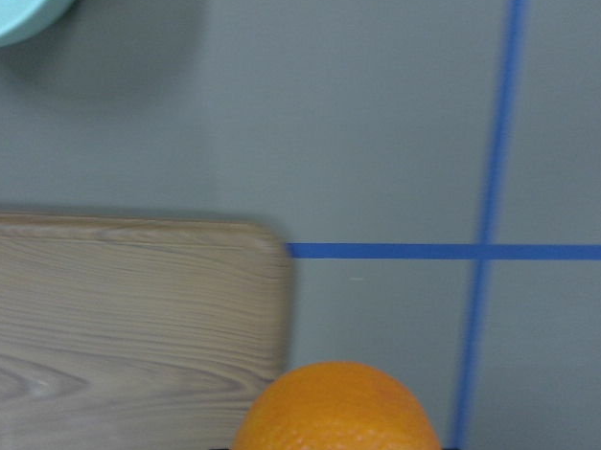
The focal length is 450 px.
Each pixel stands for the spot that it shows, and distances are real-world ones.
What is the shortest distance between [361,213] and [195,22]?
0.487 feet

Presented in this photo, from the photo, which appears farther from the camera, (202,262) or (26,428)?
(26,428)

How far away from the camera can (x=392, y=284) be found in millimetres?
282

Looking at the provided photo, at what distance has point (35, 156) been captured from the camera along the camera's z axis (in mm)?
270

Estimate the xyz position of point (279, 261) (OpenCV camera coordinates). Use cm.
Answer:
(-1.3, 2.2, 26.9)

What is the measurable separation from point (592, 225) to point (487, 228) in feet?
0.214

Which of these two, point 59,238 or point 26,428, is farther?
point 26,428

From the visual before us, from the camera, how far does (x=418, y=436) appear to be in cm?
13.1

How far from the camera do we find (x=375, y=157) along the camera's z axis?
0.269 metres

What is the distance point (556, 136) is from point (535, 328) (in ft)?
0.399

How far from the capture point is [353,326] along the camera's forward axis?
287mm

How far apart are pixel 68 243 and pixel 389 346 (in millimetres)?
209

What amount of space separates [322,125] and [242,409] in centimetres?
18.7

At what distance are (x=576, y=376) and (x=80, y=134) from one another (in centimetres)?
35.0

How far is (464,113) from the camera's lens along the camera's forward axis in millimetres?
264

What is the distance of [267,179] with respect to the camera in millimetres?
272

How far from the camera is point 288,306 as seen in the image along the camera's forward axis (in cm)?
27.7

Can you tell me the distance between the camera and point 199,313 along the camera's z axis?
0.272m

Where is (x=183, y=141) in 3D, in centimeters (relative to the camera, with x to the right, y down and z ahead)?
(-7.0, -5.0, 26.8)

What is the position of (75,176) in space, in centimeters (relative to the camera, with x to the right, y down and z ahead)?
(-13.7, -3.0, 27.2)
